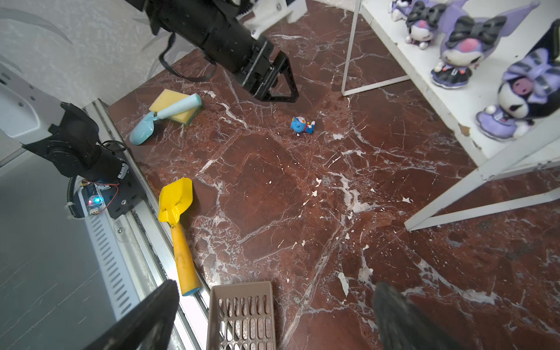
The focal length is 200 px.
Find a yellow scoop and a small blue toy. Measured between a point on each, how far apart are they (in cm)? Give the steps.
Yellow scoop: pixel (176, 196), depth: about 36.1 cm
Small blue toy: pixel (300, 125), depth: about 38.8 cm
Gap in the image plane: about 26.4 cm
Depth gap = 38.8 - 36.1 = 2.7 cm
Distance = sqrt(gap in the image plane^2 + depth gap^2) = sqrt(26.4^2 + 2.7^2) = 26.5 cm
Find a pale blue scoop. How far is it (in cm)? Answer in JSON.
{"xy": [142, 131], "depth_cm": 46.4}
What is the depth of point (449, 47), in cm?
16.7
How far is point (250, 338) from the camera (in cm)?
26.2
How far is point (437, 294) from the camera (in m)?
0.254
